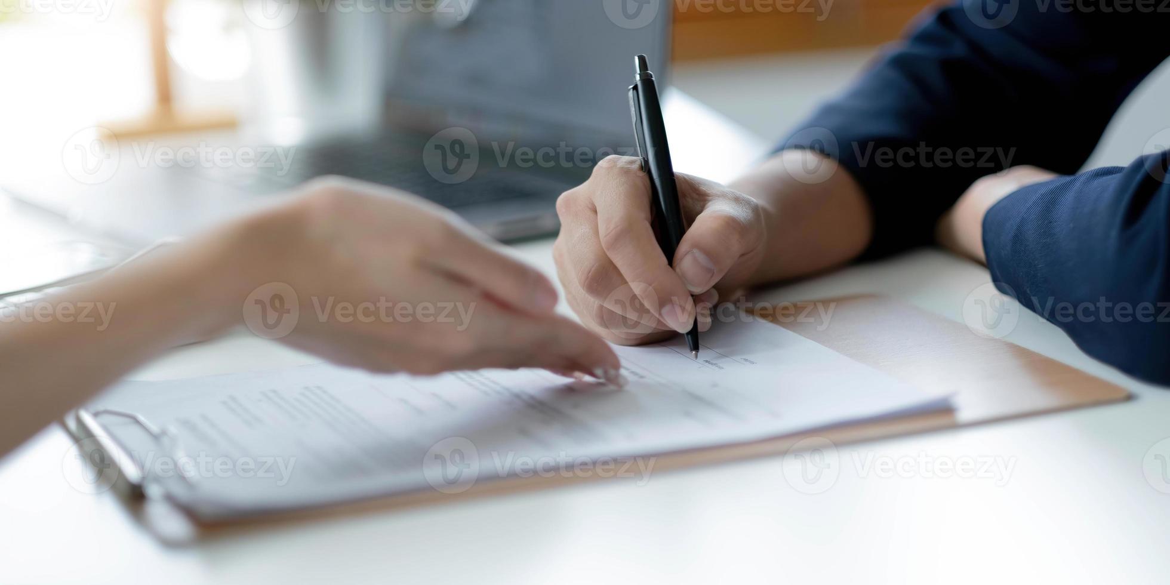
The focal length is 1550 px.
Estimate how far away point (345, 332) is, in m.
0.485
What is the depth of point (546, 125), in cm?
85.5
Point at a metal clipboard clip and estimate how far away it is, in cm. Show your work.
Pixel: (124, 456)
Edges: (76, 412), (193, 488)
Apparent size = √((193 - 76)² + (488 - 412)²) = 140 px
True size ≈ 4.4 cm
Distance from the camera = focal length · true size / apparent size = 1550 · 4.4 / 140 = 48.7 cm
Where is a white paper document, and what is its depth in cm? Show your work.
Pixel: (479, 422)
Edges: (128, 452), (947, 399)
Apparent size = √((947 - 128)² + (452 - 399)²) = 821 px
True size ≈ 26.5 cm
Distance from the camera = focal length · true size / apparent size = 1550 · 26.5 / 821 = 50.0 cm
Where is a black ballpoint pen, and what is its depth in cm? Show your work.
Pixel: (658, 170)
Edges: (637, 58), (695, 357)
Apparent size = √((695 - 637)² + (357 - 58)²) = 305 px
True size ≈ 11.2 cm
Distance from the camera = focal length · true size / apparent size = 1550 · 11.2 / 305 = 56.9 cm
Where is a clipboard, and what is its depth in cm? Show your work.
Pixel: (853, 337)
Edges: (132, 509), (1115, 386)
Apparent size = √((1115 - 132)² + (509 - 386)²) = 991 px
True size ≈ 34.1 cm
Distance from the camera = focal length · true size / apparent size = 1550 · 34.1 / 991 = 53.3 cm
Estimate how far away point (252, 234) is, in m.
0.472
